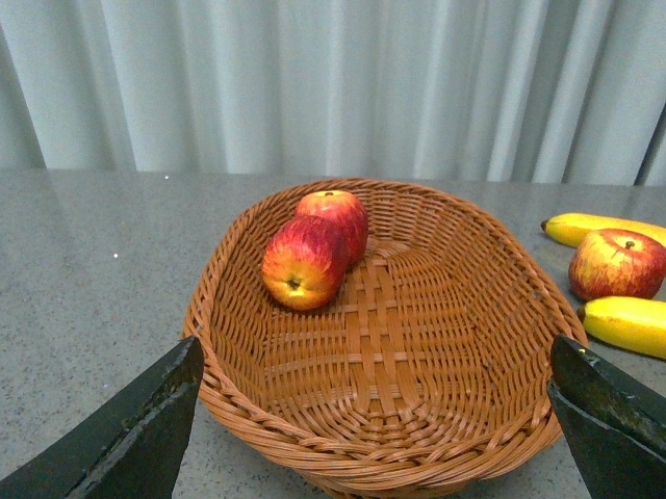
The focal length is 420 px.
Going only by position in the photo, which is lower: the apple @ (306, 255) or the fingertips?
the fingertips
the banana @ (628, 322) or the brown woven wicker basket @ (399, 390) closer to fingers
the brown woven wicker basket
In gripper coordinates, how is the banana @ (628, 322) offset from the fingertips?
217 mm to the right, then 132 mm down, then 168 mm forward
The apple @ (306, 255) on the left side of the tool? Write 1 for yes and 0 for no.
1
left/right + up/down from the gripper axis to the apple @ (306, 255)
28 mm to the left, then 84 mm down
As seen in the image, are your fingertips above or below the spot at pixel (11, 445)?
above
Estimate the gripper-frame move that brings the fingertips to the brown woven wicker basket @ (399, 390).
35 mm to the right, then 144 mm down, then 114 mm forward
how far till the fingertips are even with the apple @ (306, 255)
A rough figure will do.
189 mm
